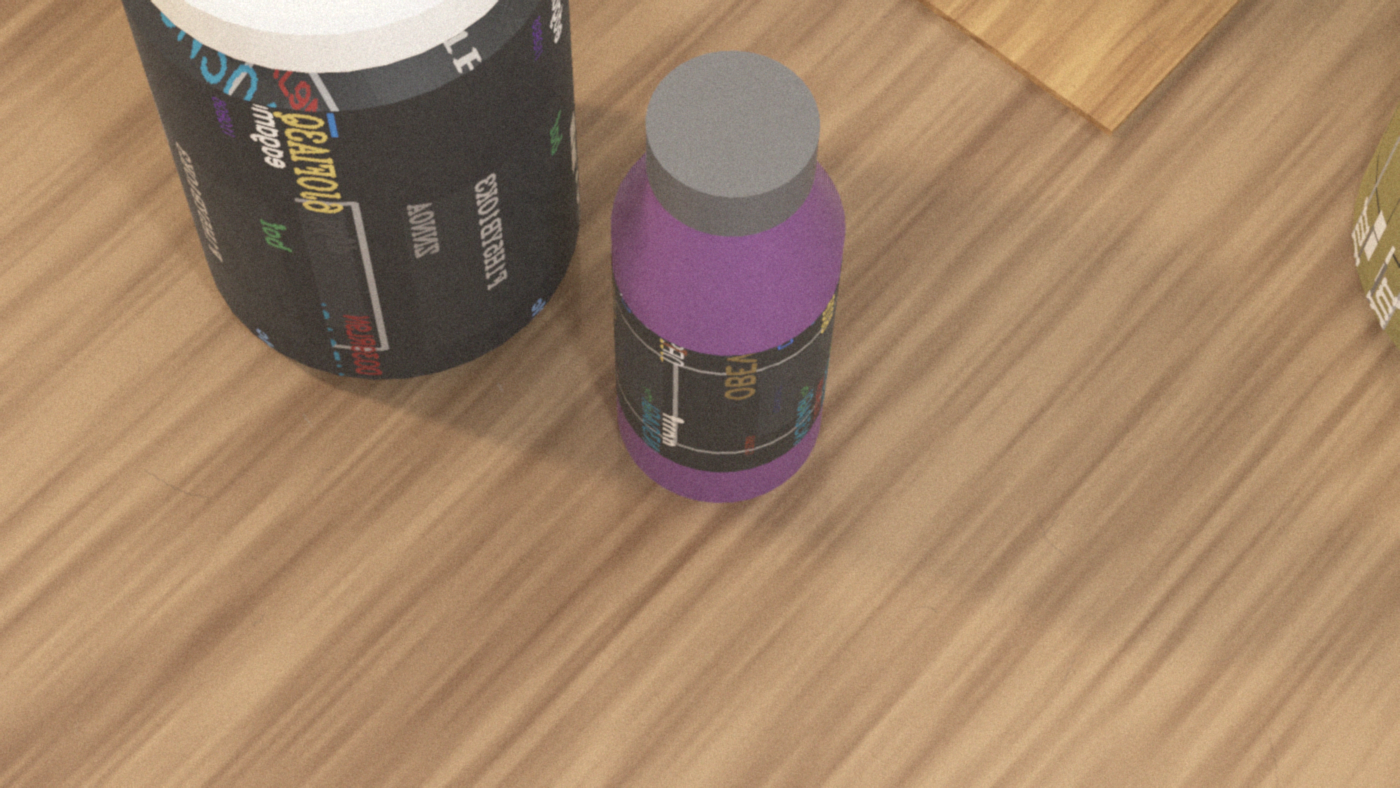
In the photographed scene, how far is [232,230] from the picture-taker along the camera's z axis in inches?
18.75

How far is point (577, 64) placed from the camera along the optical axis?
559mm

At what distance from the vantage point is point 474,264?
0.48 m

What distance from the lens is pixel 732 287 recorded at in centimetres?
43.5

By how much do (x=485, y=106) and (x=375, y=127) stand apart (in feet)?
0.07

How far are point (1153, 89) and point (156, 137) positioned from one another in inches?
8.84

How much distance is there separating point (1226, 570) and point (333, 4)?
218mm

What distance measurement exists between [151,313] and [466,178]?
10.5 cm

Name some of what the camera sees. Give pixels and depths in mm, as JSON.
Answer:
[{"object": "bottle", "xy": [725, 280], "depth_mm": 434}]

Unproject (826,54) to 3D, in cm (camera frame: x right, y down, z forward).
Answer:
(2.9, -7.8, 56.1)

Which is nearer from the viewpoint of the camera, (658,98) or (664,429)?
(658,98)

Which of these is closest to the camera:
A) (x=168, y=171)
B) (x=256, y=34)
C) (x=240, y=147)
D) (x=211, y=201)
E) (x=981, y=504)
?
(x=256, y=34)

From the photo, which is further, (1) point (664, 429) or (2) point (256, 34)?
(1) point (664, 429)

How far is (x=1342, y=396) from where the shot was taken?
523 mm

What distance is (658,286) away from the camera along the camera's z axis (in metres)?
0.44

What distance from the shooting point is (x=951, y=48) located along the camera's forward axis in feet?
1.84

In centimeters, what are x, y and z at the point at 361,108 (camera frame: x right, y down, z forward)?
(-5.9, -4.9, 42.5)

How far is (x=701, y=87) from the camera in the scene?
1.393ft
